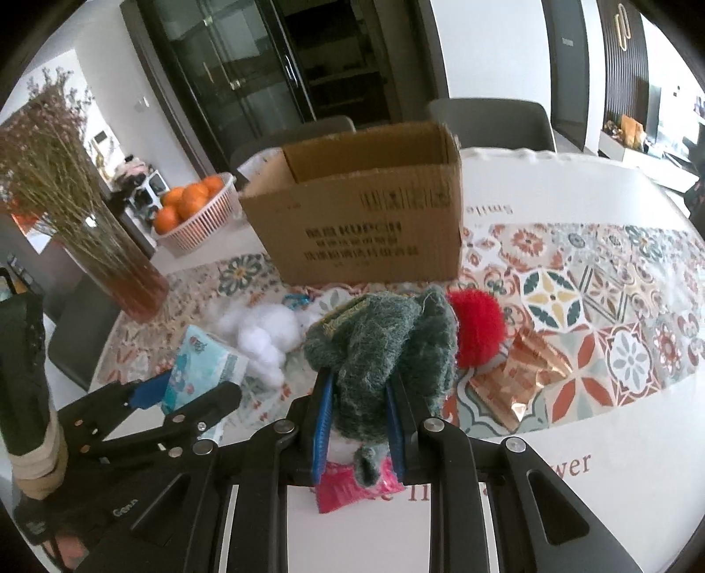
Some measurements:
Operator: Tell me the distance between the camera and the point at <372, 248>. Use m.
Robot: Its depth is about 0.291 metres.
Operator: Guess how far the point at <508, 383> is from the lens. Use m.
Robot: About 0.206 metres.
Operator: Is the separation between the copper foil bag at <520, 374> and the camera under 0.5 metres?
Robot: yep
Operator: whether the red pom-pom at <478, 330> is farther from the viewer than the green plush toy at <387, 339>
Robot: yep
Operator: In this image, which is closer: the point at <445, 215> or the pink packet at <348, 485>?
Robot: The pink packet at <348, 485> is nearer the lens.
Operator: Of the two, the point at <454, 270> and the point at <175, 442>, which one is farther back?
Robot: Looks like the point at <454, 270>.
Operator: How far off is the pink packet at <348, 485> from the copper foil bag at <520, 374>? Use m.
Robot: It's about 0.174 metres.
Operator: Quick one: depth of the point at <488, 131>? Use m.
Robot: About 0.527 metres.
